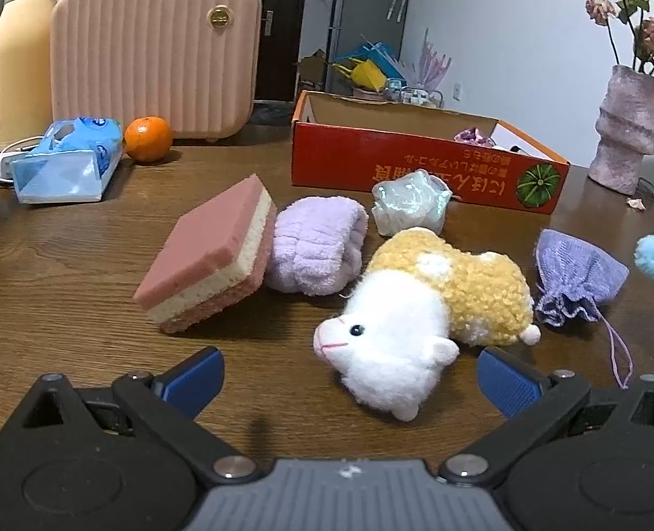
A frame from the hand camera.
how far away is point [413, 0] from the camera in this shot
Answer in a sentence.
The camera sees point [413, 0] at a depth of 2400mm.
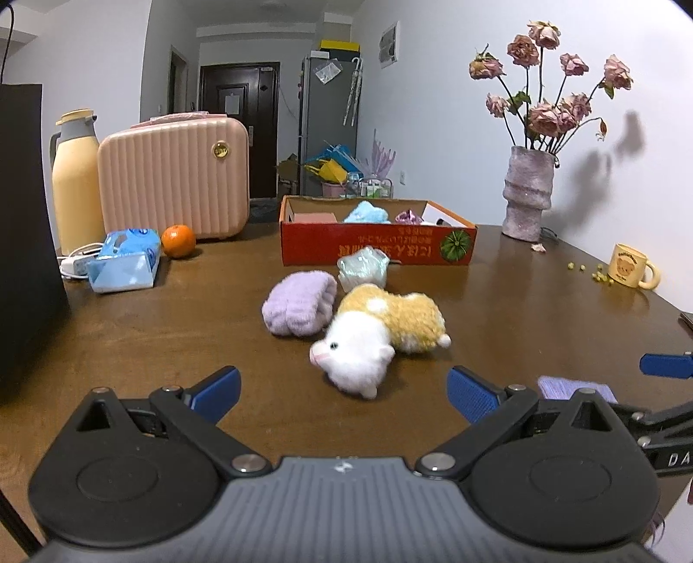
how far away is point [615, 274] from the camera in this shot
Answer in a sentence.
The camera sees point [615, 274] at a depth of 544mm.
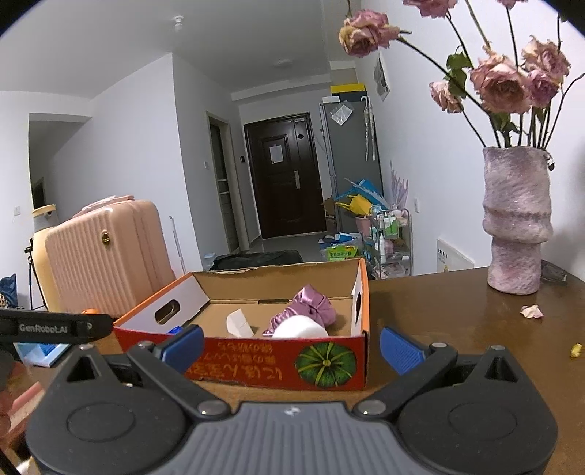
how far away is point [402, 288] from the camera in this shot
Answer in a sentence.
The camera sees point [402, 288] at a depth of 458mm.
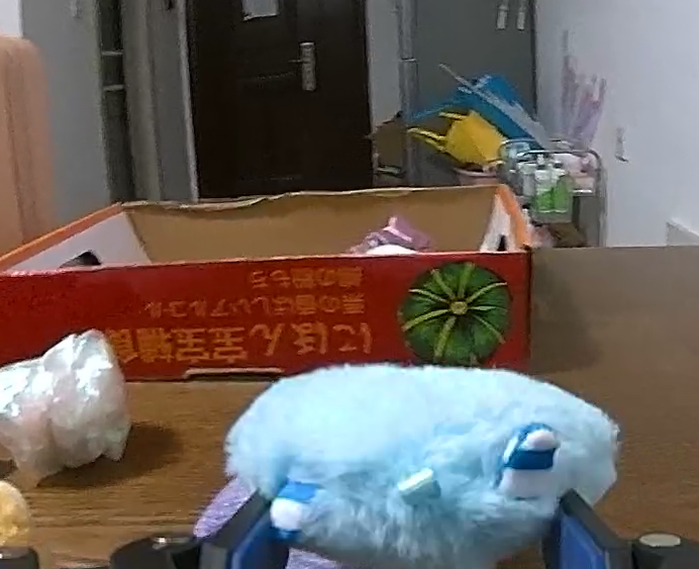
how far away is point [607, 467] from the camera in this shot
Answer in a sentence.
The camera sees point [607, 467] at a depth of 130mm.
